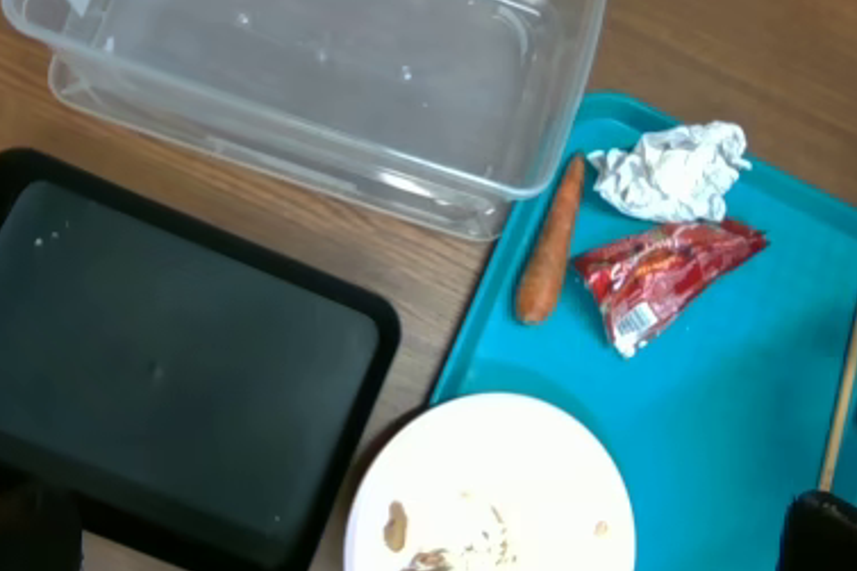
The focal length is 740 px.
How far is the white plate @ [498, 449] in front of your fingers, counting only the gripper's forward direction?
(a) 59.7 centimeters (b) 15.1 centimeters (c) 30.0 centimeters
c
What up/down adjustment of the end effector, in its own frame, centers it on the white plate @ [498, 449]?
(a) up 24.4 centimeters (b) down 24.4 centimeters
b
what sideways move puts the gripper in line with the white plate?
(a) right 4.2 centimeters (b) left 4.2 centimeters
a
